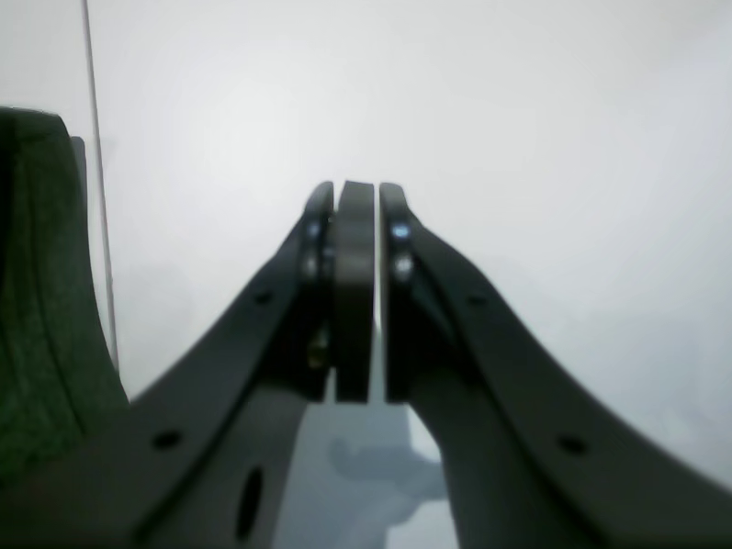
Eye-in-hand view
depth of point [328, 263] (meters): 0.096
depth of point [57, 192] (meters): 0.169
depth of point [459, 284] (meters): 0.087
depth of point [698, 73] (meters): 0.231
depth of point [144, 4] (meters): 0.183
depth of point [572, 290] (meters): 0.224
